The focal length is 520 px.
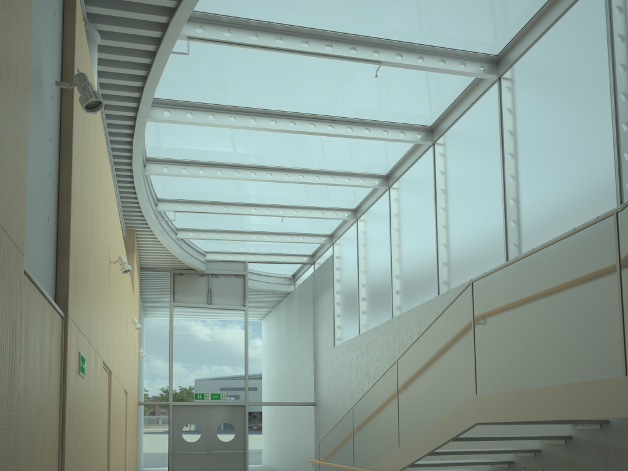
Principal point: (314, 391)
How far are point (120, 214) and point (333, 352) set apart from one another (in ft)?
19.3

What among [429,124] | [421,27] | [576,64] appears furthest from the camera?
[429,124]

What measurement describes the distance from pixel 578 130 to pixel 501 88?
1.74m

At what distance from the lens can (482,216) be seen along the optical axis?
714 cm

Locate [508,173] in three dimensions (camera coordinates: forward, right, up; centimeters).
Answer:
(661, 247, 277)

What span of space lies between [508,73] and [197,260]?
893cm

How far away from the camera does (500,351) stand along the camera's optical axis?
4206 millimetres

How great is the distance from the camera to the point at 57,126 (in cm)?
306

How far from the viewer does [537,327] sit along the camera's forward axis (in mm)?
3799

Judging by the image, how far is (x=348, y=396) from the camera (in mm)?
12052

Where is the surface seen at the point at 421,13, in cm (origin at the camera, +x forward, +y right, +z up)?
(586, 121, 426)

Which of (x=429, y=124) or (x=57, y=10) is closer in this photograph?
(x=57, y=10)

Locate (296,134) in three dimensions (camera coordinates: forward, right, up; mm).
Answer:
(8282, -278, 4092)

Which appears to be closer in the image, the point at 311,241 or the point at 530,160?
the point at 530,160

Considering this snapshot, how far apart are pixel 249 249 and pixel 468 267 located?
26.2 feet

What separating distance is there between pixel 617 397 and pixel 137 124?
648 cm

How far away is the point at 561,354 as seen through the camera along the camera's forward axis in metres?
3.57

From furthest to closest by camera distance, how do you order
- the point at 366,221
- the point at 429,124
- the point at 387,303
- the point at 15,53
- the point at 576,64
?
the point at 366,221, the point at 387,303, the point at 429,124, the point at 576,64, the point at 15,53

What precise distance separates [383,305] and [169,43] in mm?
6013

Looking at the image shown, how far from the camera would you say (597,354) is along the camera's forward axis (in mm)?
3273

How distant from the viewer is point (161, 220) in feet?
34.4

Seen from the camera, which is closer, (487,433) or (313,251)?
(487,433)

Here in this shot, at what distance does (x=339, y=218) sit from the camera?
1156 centimetres
